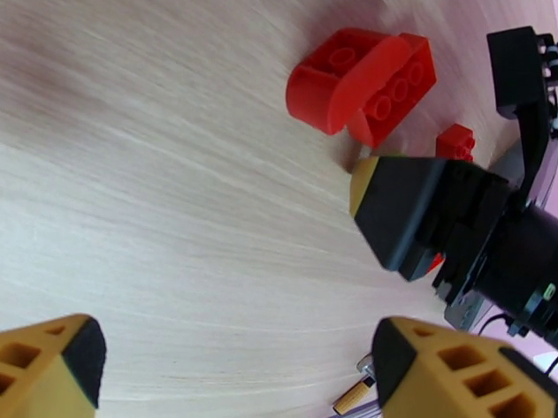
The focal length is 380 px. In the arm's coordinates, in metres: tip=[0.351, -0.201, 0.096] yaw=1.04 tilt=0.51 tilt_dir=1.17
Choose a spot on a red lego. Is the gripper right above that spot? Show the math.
Red lego: at (361, 83)
Going straight down, the gripper lands at: (143, 195)
Offset right in the picture ≈ 0.090 m
Offset up in the picture ≈ 0.047 m
Picture right, in the arm's axes = (cos(yaw), sin(yaw)) = (cos(1.04), sin(1.04)) = (0.506, 0.862)
Picture up, in the arm's axes = (-sin(yaw), cos(yaw)) = (-0.862, 0.506)
Move = offset right · picture right + offset up · picture up = 0.090 · (0.506, 0.862) + 0.047 · (-0.862, 0.506) = (0.005, 0.101) m
Goal = tip + move = (0.351, -0.201) + (0.005, 0.101) = (0.356, -0.100) m
Length of the move = √(0.005² + 0.101²) = 0.101 m
Lined up (within 0.02 m)? 0.101 ≥ 0.02, so no
